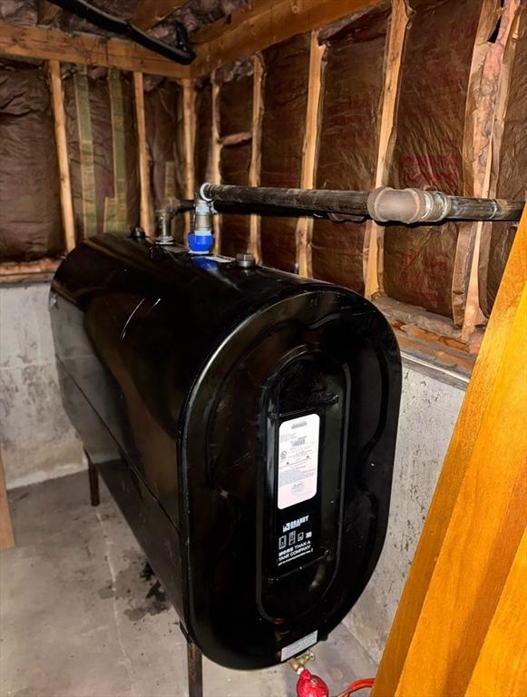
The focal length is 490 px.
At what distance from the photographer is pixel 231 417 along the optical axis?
1.24m

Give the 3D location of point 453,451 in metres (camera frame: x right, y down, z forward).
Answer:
(0.44, 0.24, 1.12)

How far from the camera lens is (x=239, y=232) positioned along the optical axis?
8.63 ft

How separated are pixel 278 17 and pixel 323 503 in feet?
6.71

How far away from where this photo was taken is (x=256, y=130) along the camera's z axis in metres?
2.37

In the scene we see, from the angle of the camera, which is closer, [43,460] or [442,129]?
[442,129]

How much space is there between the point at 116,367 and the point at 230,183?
1483 millimetres

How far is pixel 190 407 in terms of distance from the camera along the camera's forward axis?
45.9 inches

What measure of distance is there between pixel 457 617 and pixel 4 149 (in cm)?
287

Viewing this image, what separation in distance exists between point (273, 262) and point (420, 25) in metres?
1.15

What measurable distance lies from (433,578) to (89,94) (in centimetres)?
286

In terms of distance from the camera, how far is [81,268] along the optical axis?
2.13m

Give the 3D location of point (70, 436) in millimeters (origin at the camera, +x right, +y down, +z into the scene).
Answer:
(-1258, 570, 3168)

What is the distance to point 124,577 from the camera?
2.37 m

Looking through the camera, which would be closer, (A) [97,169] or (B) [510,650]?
(B) [510,650]

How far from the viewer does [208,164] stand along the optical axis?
283 centimetres

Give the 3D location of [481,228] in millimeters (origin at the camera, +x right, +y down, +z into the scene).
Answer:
(657, -363, 1469)

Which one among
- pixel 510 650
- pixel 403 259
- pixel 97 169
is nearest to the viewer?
pixel 510 650

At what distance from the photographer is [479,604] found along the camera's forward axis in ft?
3.37

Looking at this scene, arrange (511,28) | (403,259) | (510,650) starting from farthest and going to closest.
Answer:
(403,259)
(511,28)
(510,650)

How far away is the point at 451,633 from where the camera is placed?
3.56 feet

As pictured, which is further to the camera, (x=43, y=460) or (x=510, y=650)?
(x=43, y=460)

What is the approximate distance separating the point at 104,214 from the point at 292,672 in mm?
2550
